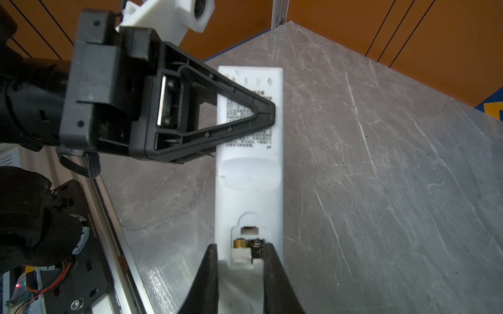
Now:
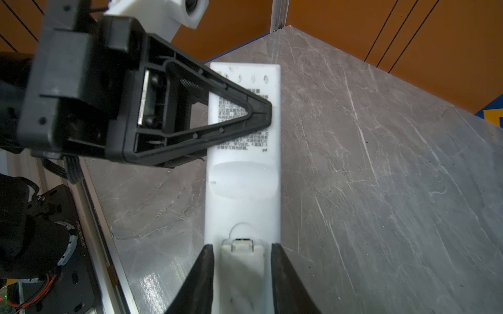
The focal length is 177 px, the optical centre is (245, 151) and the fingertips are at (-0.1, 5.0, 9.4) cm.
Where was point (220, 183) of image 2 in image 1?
[228, 177]
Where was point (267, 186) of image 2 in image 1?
[271, 180]
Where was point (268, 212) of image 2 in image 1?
[272, 203]
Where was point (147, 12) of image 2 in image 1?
[160, 20]
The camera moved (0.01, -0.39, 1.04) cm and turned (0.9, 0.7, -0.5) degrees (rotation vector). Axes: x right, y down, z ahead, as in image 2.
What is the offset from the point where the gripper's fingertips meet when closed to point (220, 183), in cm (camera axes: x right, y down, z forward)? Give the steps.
Same point in image 1: (228, 177)
Lens distortion: small
Without the rotation = (228, 177) rotated by (-0.9, -0.7, 0.5) degrees = (226, 180)
Disparity in x = 226 - 220 = 6 px, too small to triangulate
Depth by eye ~ 11.0 cm
Right of the camera ~ -1.6 cm
Down from the camera ~ 1.8 cm
Offset = (right, down, depth) - fingertips = (-1.6, 1.8, 11.0) - (-0.1, 5.0, 9.4) = (-1.5, -3.2, 1.6) cm
Between the fingers? no
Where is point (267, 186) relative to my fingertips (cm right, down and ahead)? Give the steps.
Same point in image 1: (271, 180)
Lens distortion: small
Without the rotation = (271, 180) rotated by (-0.9, -0.7, 0.5) degrees = (269, 183)
Disparity in y = 183 - 186 = -3 px, too small to triangulate
Depth by eye ~ 10.9 cm
Right of the camera ~ 1.3 cm
Down from the camera ~ 2.0 cm
Offset = (right, down, depth) - fingertips = (1.3, 2.0, 10.9) - (-0.1, 5.0, 9.4) = (1.4, -3.0, 1.5) cm
Between the fingers? no
